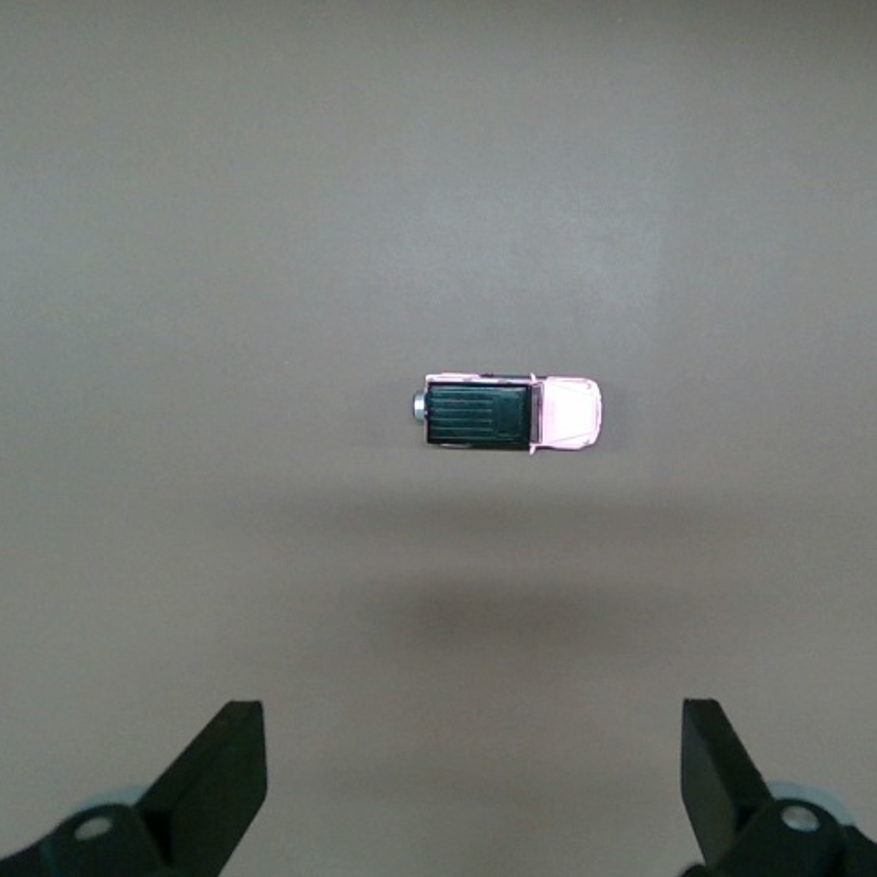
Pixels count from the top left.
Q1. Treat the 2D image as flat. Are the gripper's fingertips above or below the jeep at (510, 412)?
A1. below

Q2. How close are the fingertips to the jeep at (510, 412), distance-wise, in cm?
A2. 32.4

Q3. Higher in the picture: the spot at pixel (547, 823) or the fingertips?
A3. the fingertips

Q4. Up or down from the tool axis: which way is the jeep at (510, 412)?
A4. up

